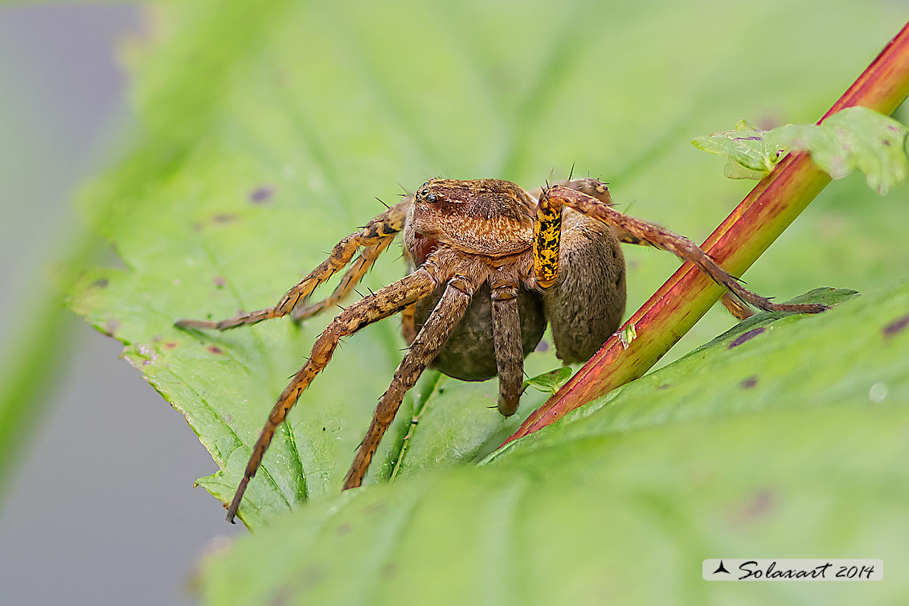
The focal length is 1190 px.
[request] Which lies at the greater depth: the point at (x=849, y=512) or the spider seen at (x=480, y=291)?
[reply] The spider seen at (x=480, y=291).
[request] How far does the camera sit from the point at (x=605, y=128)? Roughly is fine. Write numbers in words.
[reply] Four inches.
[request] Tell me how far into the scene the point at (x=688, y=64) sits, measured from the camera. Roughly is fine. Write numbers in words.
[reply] Four inches.
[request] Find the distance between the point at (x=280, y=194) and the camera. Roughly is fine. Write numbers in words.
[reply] Four inches.
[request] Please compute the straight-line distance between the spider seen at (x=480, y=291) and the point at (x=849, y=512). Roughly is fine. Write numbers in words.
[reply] One inch.
